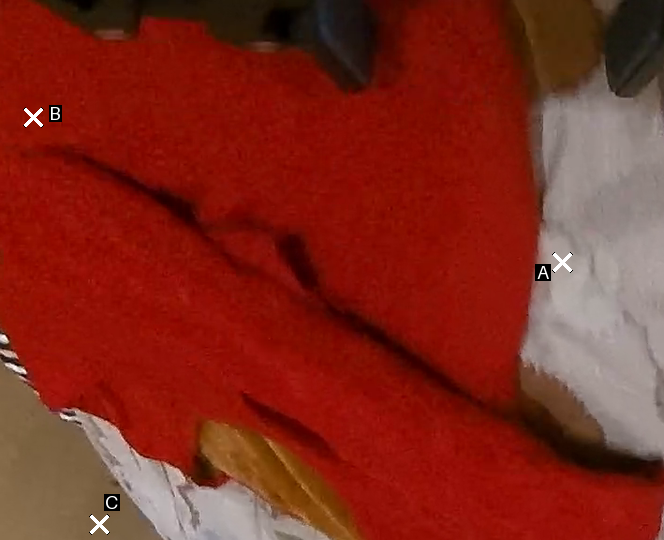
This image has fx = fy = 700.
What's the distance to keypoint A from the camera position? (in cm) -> 19.2 cm
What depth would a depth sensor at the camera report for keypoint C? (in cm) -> 128.6 cm
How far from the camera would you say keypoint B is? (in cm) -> 26.1 cm
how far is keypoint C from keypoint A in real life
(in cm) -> 132.6 cm
